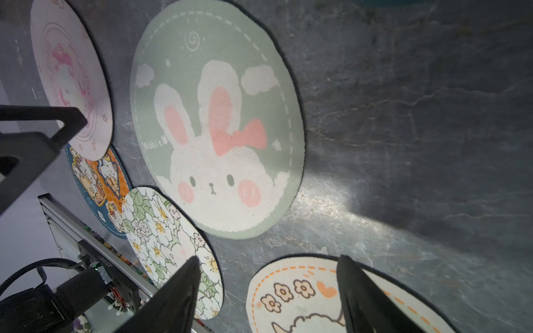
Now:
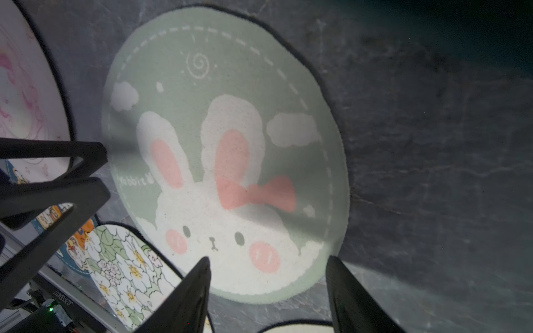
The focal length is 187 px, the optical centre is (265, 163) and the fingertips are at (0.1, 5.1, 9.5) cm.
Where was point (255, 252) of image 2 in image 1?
[242, 190]
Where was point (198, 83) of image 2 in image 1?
[193, 54]
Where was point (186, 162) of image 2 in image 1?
[188, 120]
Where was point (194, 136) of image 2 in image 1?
[193, 98]
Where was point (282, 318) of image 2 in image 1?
[274, 256]
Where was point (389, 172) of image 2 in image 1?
[344, 111]
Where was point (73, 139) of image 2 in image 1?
[114, 116]
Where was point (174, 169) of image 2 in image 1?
[181, 128]
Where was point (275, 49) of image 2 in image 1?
[241, 18]
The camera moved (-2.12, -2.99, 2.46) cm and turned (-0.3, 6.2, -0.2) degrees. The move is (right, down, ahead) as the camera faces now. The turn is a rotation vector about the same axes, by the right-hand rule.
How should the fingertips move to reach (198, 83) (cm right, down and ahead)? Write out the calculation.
Match in image 1: (193, 54)
Lens distortion: small, but non-square pixels can throw off triangulation
Depth ≈ 9.8 cm
Right of the camera ≈ -3.6 cm
Down from the camera ≈ -4.0 cm
From the fingertips = (right, down, depth) − fingertips = (-3.6, -4.0, 9.8) − (0.1, 5.1, 9.5) = (-3.7, -9.1, 0.3) cm
Between the fingers? no
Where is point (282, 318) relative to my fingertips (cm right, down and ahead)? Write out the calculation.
Match in image 1: (274, 256)
Lens distortion: small
Corrected for the turn = (274, 256) rotated by (0.3, -6.2, 0.2) degrees = (253, 255)
Shift in y = 255 − 318 = -63 px
Pixels from centre = 255 − 163 = 92 px
Depth = (focal length × move down − pixels from centre × move ahead) / shift = (187 × (-2.99) − 92 × 2.46) / (-63) = (-559.13 − 226.32) / (-63) = -785.45 / (-63) = 12.5 cm
Right of the camera ≈ 1.1 cm
Down from the camera ≈ 9.7 cm
From the fingertips = (right, down, depth) − fingertips = (1.1, 9.7, 12.5) − (0.1, 5.1, 9.5) = (1.0, 4.6, 3.0) cm
Between the fingers? no
